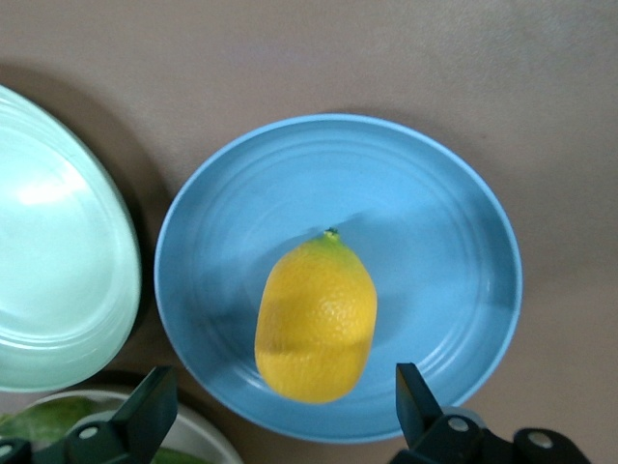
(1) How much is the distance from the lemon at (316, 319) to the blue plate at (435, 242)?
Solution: 0.079 meters
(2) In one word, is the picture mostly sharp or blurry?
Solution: Sharp
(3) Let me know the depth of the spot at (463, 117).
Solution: 0.187 meters
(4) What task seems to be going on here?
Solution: The gripper seems to be picking up or placing a piece of fruit on a plate.
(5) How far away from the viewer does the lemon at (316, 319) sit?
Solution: 0.164 meters
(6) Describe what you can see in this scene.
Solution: A yellow lemon rests on a blue plate on a plain brownish surface. To the left is part of a pale green plate, and below it is part of a whitish dish with something green in it. Two black gripper fingers reach in from the bottom edge.
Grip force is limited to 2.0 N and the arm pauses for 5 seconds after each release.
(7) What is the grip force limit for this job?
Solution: 2.0 N
